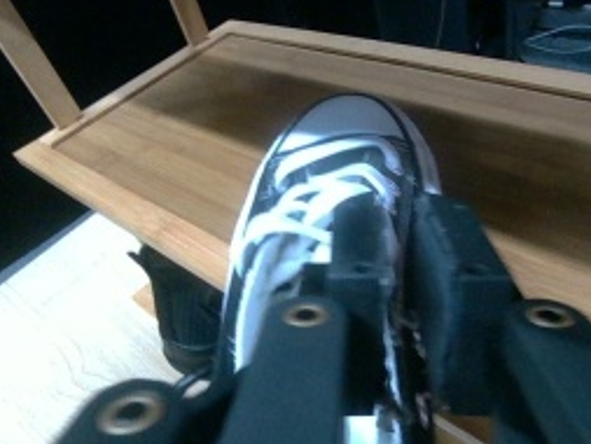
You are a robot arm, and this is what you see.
Taking depth into account, what's the distance between the point at (559, 50) and the point at (82, 318)?
=> 1.744 m
Q: distance between the point at (40, 368) and the point at (87, 33)?
=> 0.425 m
Which one is closer to the lens, the point at (29, 361) or the point at (87, 33), in this image?
=> the point at (29, 361)
the camera and the point at (510, 136) less than 0.1 m apart?
=> no
